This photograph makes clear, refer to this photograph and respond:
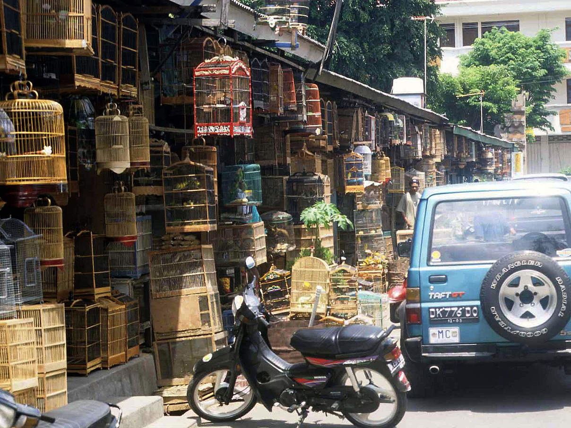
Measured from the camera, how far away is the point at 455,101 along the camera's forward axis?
3991 centimetres

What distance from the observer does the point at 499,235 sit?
7.58 metres

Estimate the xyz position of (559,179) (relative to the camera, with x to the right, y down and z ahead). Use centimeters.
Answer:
(340, -43, 1023)

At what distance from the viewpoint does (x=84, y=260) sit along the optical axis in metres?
7.70

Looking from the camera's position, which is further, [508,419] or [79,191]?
[79,191]

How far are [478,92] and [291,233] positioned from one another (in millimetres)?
29206

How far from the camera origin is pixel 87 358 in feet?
24.2

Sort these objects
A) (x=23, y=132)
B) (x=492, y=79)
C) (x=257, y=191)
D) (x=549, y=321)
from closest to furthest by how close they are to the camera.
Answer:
(x=23, y=132) < (x=549, y=321) < (x=257, y=191) < (x=492, y=79)

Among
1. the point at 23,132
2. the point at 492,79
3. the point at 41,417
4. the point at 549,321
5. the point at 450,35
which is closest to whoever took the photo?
the point at 41,417

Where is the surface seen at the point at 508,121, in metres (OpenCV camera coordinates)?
(10.90, -4.54, 40.34)

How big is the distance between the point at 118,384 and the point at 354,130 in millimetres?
8127

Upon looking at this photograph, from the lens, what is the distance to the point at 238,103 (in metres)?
8.59

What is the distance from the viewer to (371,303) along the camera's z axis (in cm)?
1130

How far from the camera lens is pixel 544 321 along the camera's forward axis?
272 inches

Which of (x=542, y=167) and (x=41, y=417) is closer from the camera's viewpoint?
(x=41, y=417)

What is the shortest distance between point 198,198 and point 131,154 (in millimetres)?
1129

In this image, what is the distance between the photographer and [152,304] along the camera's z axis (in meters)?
8.34

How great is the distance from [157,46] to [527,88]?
40793 millimetres

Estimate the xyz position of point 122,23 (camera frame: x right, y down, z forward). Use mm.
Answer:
(-1448, -1695, 7336)

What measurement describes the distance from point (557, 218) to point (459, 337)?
1.40 m

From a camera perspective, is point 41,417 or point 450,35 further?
point 450,35

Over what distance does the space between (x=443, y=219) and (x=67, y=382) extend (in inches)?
143

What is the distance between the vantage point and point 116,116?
7141 millimetres
